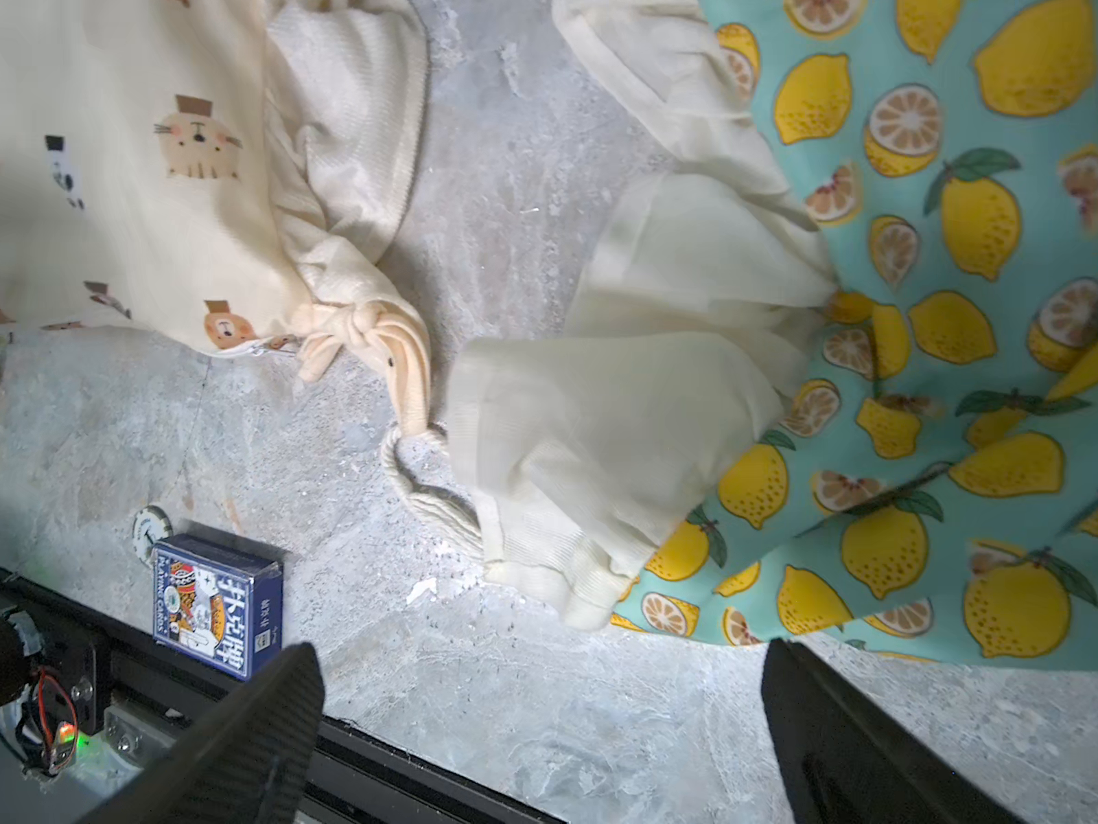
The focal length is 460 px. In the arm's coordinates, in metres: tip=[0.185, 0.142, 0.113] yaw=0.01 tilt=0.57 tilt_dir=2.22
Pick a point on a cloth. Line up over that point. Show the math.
Cloth: at (948, 516)
Going straight down, the gripper lands at: (620, 531)
Error right in the picture: about 0.092 m
Error up in the picture: about 0.026 m
Picture right, in the arm's axes = (cos(yaw), sin(yaw)) = (cos(0.01), sin(0.01)) = (1.000, 0.010)
Picture up, in the arm's axes = (-sin(yaw), cos(yaw)) = (-0.010, 1.000)
Move = error right * picture right + error up * picture up = 0.092 * (1.000, 0.010) + 0.026 * (-0.010, 1.000) = (0.092, 0.027) m
Goal = tip + move = (0.185, 0.142) + (0.092, 0.027) = (0.277, 0.169) m
Length of the move = sqrt(0.092^2 + 0.027^2) = 0.096 m
Lined up already (within 0.02 m)? 0.096 >= 0.02, so no
